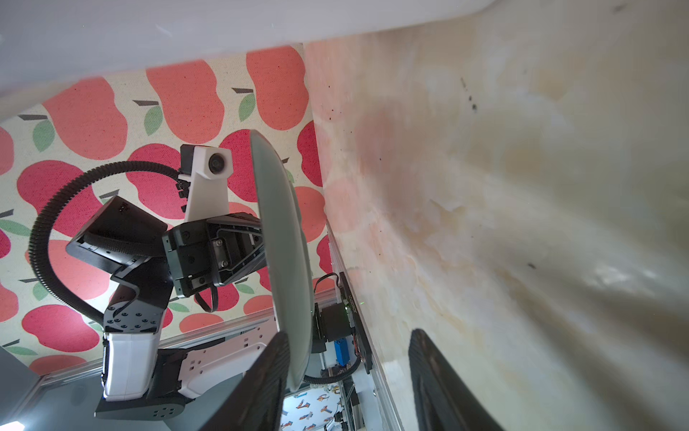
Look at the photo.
Operator: closer one? point (176,331) / point (218,163)
Reply in plain English.
Robot: Closer: point (218,163)
Operator: I'd like the distance from the camera to point (182,290). Reply in plain English.
Robot: Approximately 23.1 centimeters.
Operator: Estimate depth: point (192,248). Reply in plain English.
Robot: I'd say 23.8 centimeters.
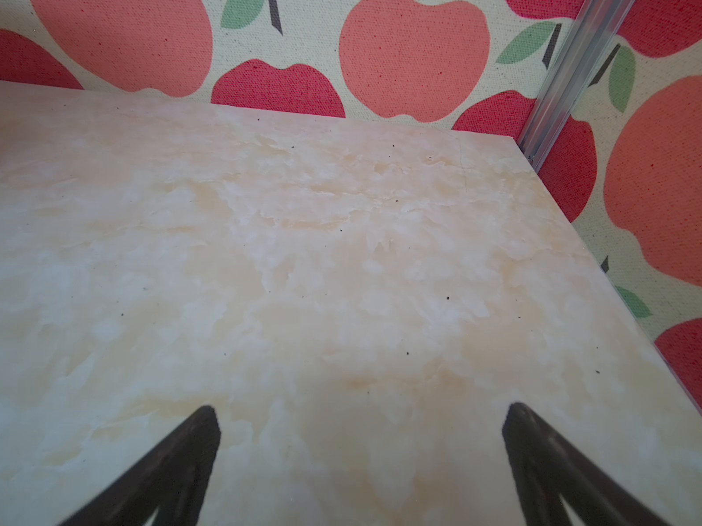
Operator: closer one? point (344,76) / point (546,274)
Reply in plain English.
Robot: Closer: point (546,274)
Operator: I'd like the distance from the camera to point (223,481). Reply in plain English.
Robot: Approximately 14.4 centimeters.
Operator: Estimate depth: point (137,278). Reply in plain English.
Robot: I'd say 21.0 centimeters.
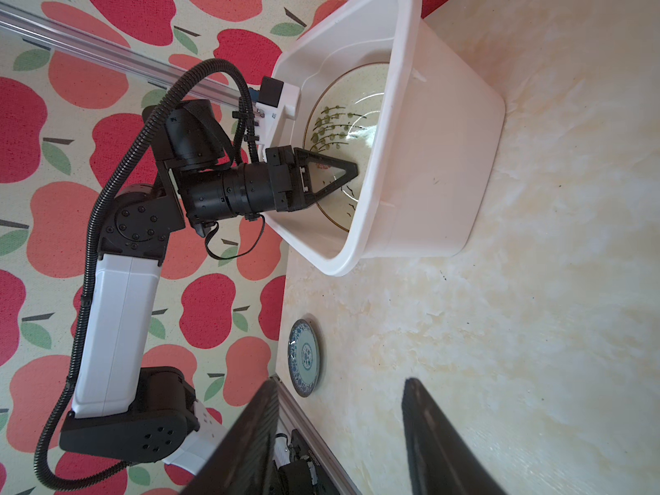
Operator: closer one? point (336,365) / point (402,456)
Reply in plain English.
Robot: Closer: point (402,456)
Operator: I'd like the distance from the camera to point (390,479). Reply in plain English.
Robot: Approximately 40.2 centimeters.
Operator: Estimate depth: point (245,344). Reply in plain English.
Robot: I'd say 81.4 centimeters.
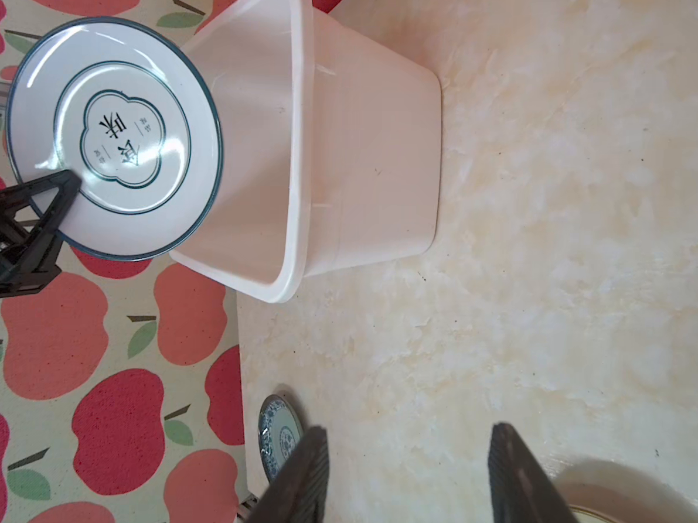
Operator: closer one? point (86,361) / point (473,166)
Reply in plain English.
Robot: Closer: point (473,166)
Operator: I'd like the distance from the camera to point (61,341). Reply in plain English.
Robot: Approximately 73.5 centimeters.
Operator: Estimate depth: point (427,514). Reply in plain English.
Robot: I'd say 44.0 centimeters.
